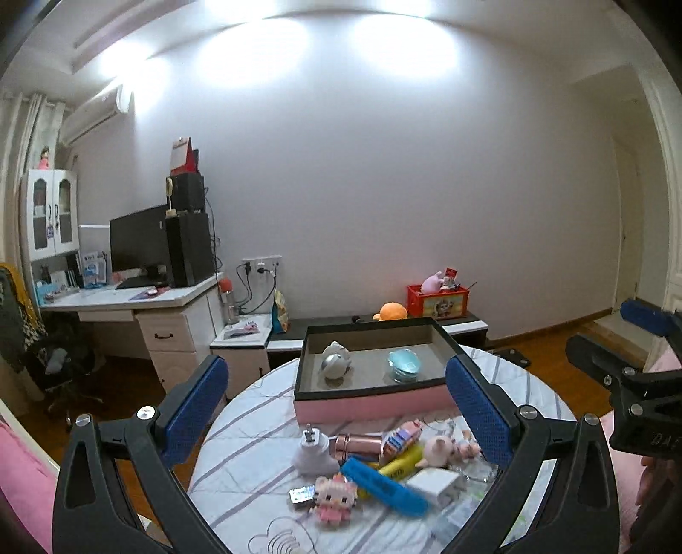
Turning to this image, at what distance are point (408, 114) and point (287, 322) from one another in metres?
1.429

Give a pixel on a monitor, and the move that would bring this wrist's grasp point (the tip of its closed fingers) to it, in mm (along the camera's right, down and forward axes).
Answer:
(140, 247), offset (-1159, -234, 1127)

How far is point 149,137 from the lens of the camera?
4.114 feet

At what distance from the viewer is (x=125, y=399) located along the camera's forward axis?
3.972ft

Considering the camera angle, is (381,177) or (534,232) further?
(534,232)

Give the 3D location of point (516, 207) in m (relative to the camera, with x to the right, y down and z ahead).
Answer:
(1.268, -0.507, 1.458)

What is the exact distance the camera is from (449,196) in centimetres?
143.3

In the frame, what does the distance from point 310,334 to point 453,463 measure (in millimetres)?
385

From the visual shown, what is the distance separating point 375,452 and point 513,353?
1829 mm

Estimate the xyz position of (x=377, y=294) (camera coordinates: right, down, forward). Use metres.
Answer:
(0.254, 0.083, 1.547)

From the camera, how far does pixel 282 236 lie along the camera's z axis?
1447 mm

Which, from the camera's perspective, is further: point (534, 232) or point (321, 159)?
point (534, 232)

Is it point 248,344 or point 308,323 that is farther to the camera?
point 308,323

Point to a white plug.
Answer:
[311,451]

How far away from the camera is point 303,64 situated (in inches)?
47.58

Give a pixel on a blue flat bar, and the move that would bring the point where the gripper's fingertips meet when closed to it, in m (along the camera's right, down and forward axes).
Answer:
(383, 486), offset (0.050, 0.170, 0.069)

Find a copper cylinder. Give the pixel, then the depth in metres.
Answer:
(357, 444), 0.255 metres

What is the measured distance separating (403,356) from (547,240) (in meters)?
1.921

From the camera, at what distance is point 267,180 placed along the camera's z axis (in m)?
1.373

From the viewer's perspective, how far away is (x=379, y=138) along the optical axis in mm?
1343

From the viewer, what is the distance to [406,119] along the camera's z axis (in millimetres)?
1318

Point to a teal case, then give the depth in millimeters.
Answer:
(404, 366), 408 millimeters
